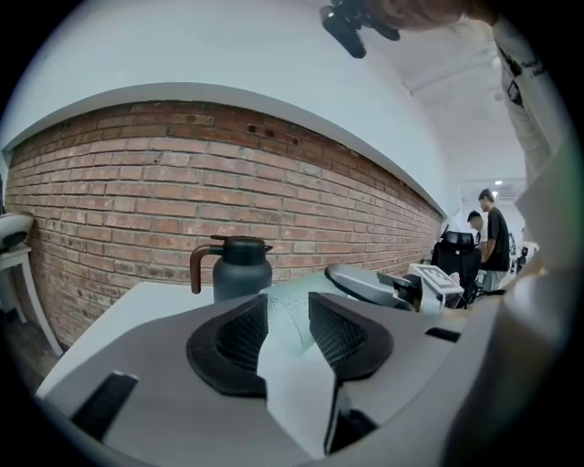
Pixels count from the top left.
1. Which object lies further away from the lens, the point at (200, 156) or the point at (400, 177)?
point at (400, 177)
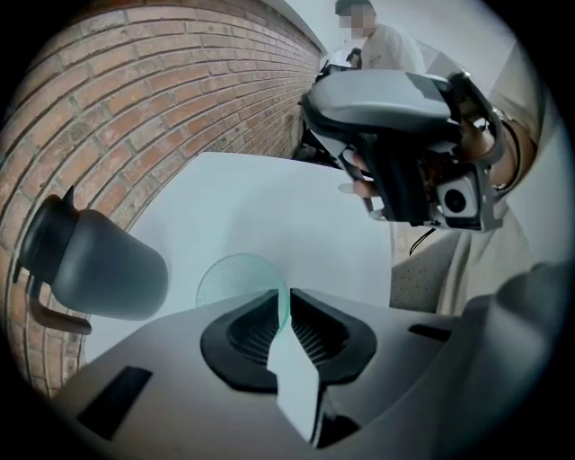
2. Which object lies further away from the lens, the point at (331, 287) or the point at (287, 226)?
point at (287, 226)
